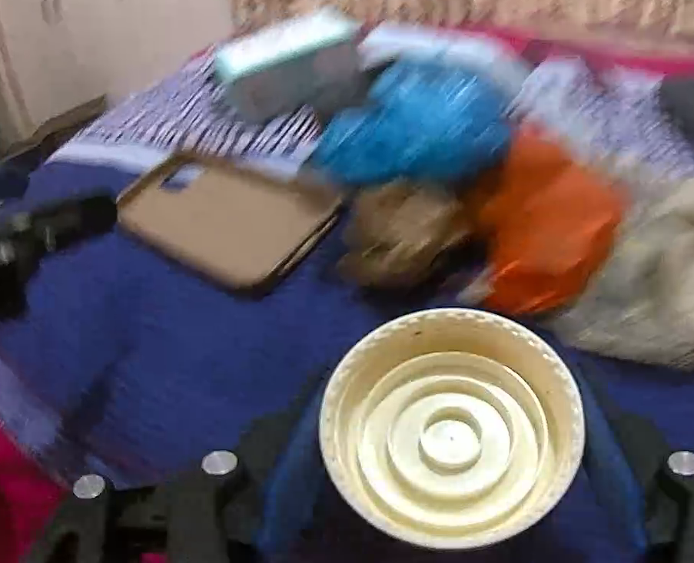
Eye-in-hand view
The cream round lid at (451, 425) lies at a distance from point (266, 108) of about 277 millimetres.
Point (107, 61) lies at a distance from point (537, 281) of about 1957 millimetres.
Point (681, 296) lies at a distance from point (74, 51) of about 2056 millimetres.
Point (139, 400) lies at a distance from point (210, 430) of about 40 millimetres.
